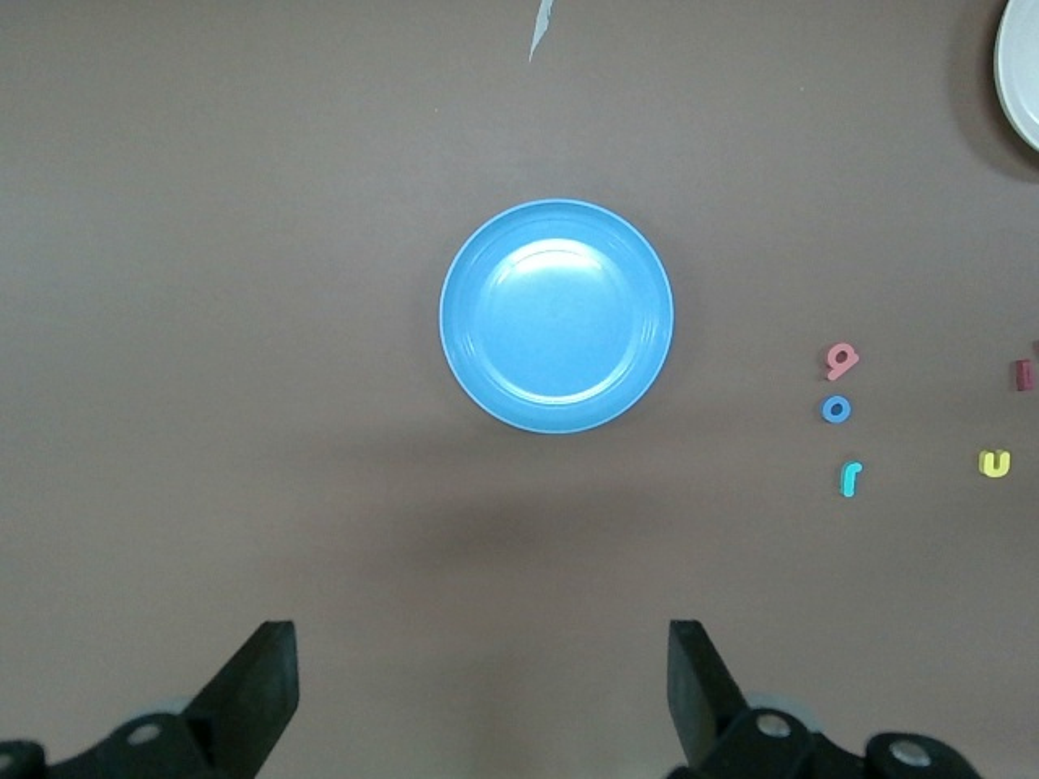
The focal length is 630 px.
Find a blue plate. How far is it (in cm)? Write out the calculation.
Location: (557, 317)
Edges: (556, 198), (556, 434)
Size in the image = 434 - 198 = 236 px
Real size ≈ 20.0 cm
Depth = focal length * real size / size in the image = 630 * 20.0 / 236 = 53.4 cm
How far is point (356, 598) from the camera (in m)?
0.60
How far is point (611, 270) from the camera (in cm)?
54.4
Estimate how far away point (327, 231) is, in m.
0.55
